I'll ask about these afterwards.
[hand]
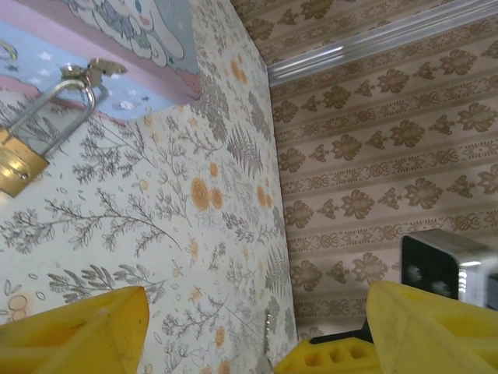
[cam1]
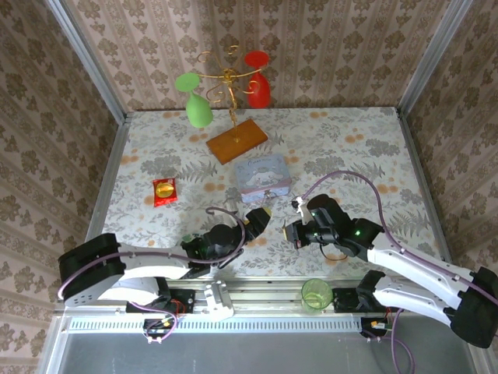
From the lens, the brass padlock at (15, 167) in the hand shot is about 15.7 cm away.
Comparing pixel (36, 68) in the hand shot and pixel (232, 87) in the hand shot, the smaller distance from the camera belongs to pixel (36, 68) in the hand shot.
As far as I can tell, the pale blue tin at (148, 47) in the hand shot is 19.0 cm from the camera.
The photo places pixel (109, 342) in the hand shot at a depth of 7.2 cm.
